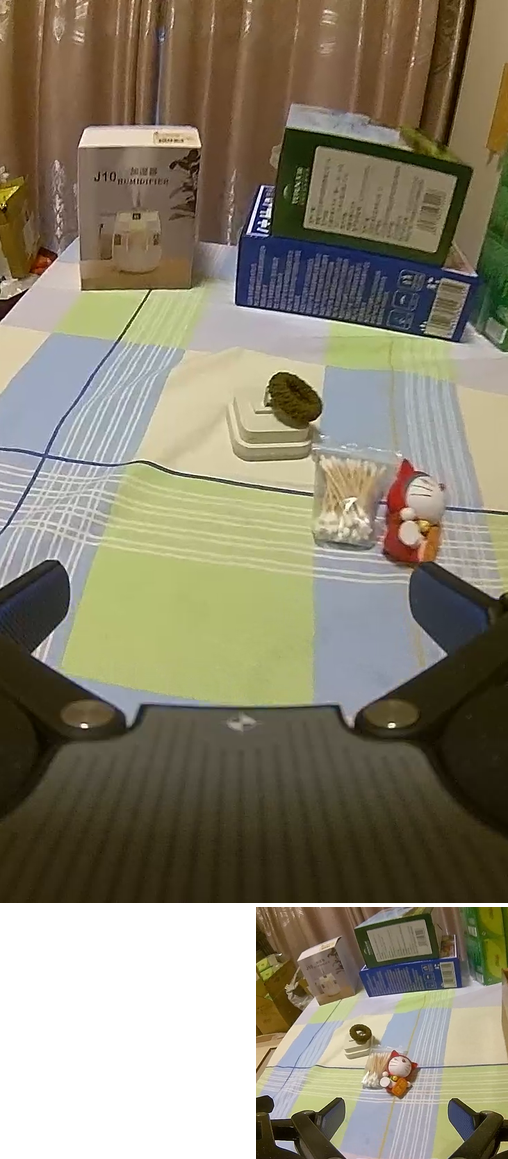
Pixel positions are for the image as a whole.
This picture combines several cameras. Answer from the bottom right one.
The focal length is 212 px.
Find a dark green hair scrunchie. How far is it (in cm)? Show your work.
Location: (360, 1033)
Edge pixels: (352, 1039), (369, 1027)
Apparent size = √((369 − 352)² + (1039 − 1027)²) = 21 px
Real size ≈ 4.3 cm
Depth = focal length × real size / apparent size = 212 × 4.3 / 21 = 43.4 cm
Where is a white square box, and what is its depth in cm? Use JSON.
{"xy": [357, 1050], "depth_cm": 44.3}
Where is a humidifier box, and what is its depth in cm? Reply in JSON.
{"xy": [325, 980], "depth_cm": 61.2}
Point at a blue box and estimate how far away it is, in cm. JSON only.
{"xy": [411, 977], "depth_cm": 54.3}
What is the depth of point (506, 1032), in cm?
33.5
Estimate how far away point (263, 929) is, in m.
1.463
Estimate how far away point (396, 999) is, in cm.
56.9
